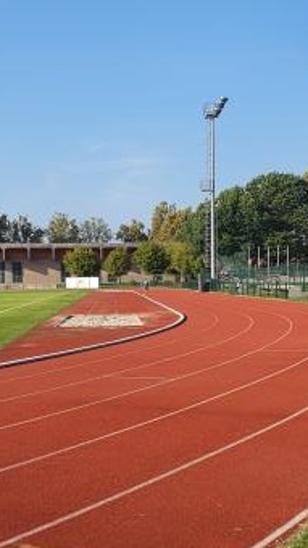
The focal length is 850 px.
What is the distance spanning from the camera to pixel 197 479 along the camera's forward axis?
7.68 meters

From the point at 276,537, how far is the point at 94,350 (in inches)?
597

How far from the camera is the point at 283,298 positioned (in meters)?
50.0

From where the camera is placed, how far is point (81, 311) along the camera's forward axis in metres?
40.1

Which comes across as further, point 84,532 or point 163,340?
point 163,340

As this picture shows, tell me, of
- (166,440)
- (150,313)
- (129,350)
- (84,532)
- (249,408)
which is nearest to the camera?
(84,532)

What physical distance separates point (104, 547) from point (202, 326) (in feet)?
75.7

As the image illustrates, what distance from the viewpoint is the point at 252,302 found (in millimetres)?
46301

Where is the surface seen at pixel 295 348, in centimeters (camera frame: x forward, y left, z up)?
(2008, -335, -177)

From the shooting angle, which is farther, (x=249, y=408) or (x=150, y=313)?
(x=150, y=313)

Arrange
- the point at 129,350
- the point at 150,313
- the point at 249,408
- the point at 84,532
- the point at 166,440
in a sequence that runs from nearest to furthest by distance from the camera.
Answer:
the point at 84,532 → the point at 166,440 → the point at 249,408 → the point at 129,350 → the point at 150,313

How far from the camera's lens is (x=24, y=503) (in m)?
7.02

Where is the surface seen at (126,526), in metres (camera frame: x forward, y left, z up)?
(6.34, 0.21, -1.90)

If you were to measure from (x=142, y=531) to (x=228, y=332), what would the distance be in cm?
1956

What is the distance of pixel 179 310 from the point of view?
132 feet

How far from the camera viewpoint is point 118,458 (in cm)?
866

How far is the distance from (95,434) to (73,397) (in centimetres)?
316

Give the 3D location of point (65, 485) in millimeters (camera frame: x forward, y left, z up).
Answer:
(7581, 796, -1903)

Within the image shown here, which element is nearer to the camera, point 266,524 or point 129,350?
point 266,524

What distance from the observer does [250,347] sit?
20778 mm

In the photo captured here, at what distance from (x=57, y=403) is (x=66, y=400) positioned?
0.33 metres

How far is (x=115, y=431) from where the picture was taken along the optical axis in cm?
1022

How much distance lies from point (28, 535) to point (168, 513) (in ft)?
3.73
